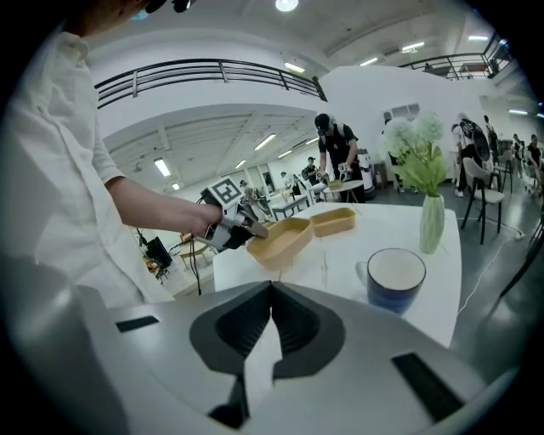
Of the pair the spot at pixel <166, 245> and the held tan container located at <280, 238>, the one farther out is the spot at pixel <166, 245>.
In this image, the depth of the spot at pixel <203, 278> is roughly 6.8 feet.
The image puts the spot at pixel <363, 113> at a depth of 8.1 feet.
The camera sees the spot at pixel <208, 139> at a depth of 9.2 feet.
Looking through the camera, the spot at pixel <252, 128> is about 9.5 feet away.
Going straight from the held tan container located at <280, 238> to the spot at pixel <208, 139> covers 11.9 feet.
